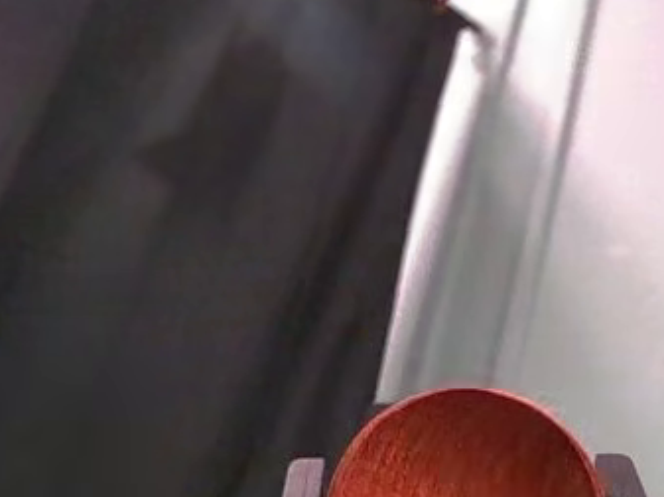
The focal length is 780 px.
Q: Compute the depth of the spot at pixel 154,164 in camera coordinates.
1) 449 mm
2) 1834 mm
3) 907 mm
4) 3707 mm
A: 3
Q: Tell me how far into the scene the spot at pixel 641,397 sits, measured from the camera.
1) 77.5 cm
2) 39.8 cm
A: 1
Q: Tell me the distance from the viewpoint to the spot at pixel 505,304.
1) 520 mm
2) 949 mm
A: 2
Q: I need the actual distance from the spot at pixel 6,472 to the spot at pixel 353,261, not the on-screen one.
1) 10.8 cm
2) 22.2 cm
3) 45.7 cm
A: 3
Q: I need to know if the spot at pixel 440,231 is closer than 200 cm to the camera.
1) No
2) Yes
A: 2
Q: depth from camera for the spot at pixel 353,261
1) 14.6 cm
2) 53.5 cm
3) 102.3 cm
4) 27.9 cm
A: 3
